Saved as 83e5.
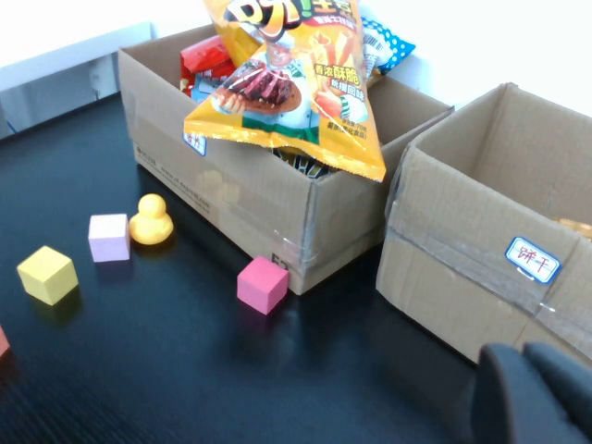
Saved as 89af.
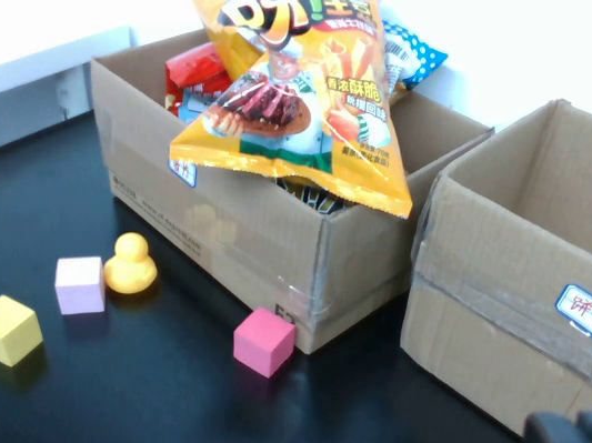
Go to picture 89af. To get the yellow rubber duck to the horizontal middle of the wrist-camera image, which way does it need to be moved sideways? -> Right.
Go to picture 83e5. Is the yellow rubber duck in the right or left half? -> Left.
